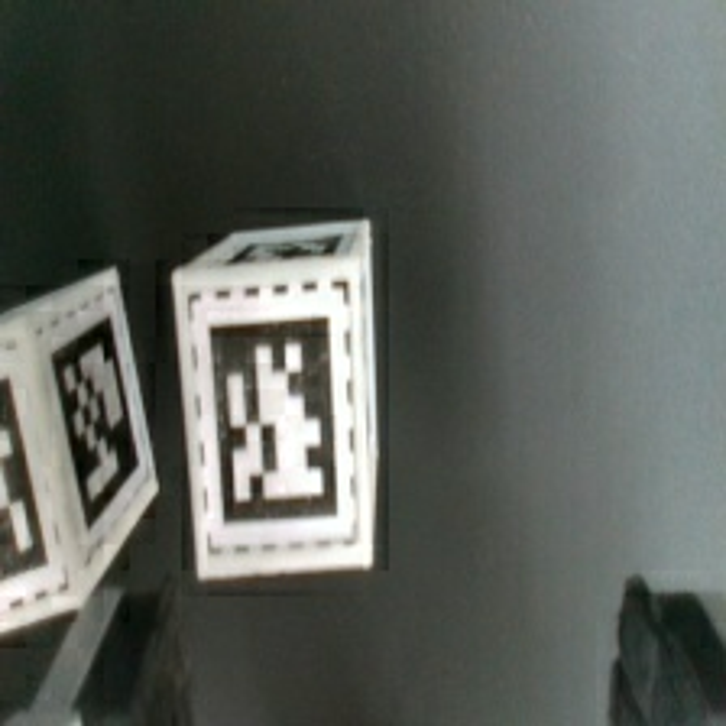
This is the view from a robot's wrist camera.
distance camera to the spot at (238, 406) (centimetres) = 8.4
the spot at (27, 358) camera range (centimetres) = 8.6
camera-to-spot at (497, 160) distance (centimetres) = 10.8
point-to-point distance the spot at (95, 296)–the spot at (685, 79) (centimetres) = 12.4
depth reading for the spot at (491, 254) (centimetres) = 11.1
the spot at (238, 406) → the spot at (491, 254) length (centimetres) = 5.7
